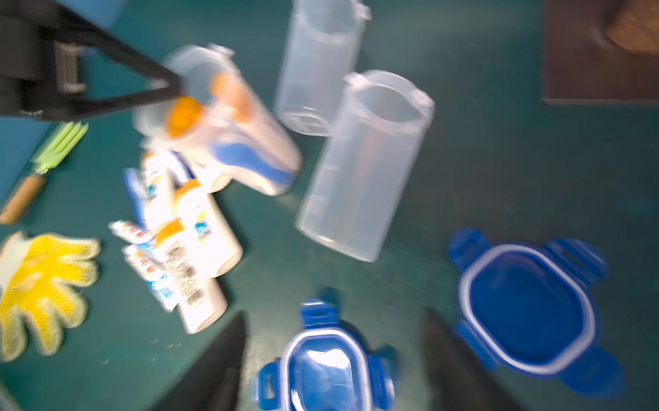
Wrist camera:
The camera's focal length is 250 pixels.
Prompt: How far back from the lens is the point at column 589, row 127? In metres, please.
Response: 0.22m

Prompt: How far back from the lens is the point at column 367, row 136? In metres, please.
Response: 0.21m

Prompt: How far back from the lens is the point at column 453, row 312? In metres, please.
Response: 0.22m

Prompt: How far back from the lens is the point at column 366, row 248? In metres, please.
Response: 0.21m

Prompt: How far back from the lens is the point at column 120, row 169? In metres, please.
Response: 0.40m

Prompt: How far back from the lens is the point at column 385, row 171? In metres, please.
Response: 0.21m

